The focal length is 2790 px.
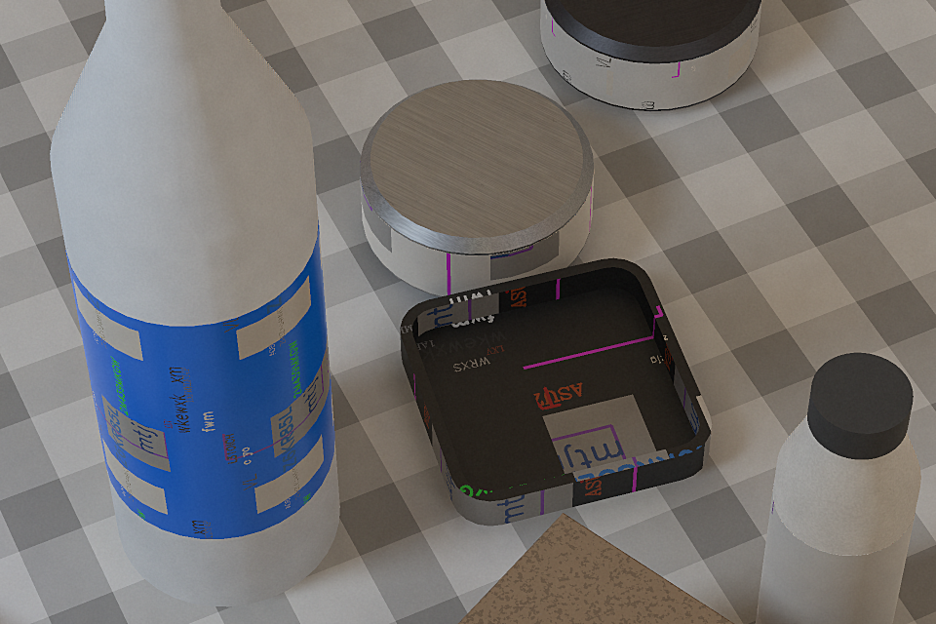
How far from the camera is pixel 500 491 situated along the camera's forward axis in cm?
94.1

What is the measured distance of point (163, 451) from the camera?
865 mm

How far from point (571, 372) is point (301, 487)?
13.1 cm

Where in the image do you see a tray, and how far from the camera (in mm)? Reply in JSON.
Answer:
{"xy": [554, 391], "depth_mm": 982}

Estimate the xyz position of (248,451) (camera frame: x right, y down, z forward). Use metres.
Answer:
(-0.068, 0.043, 0.866)

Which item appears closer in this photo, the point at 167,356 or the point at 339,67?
the point at 167,356

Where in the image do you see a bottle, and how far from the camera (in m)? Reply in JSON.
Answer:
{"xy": [842, 500], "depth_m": 0.832}

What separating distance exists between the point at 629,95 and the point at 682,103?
2.1cm

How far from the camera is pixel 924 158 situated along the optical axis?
1.05 metres

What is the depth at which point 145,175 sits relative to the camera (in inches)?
30.55

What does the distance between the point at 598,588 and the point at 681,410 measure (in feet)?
0.47

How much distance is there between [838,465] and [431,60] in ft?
1.06

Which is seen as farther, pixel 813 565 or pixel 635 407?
pixel 635 407

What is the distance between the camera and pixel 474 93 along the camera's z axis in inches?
40.50

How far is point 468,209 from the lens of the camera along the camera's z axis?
3.259 feet

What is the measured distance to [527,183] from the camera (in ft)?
3.28

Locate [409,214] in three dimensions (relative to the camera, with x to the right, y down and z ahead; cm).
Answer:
(-2.1, -3.5, 99.2)

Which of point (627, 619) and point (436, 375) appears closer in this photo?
point (627, 619)

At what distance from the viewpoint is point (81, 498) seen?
0.96 m
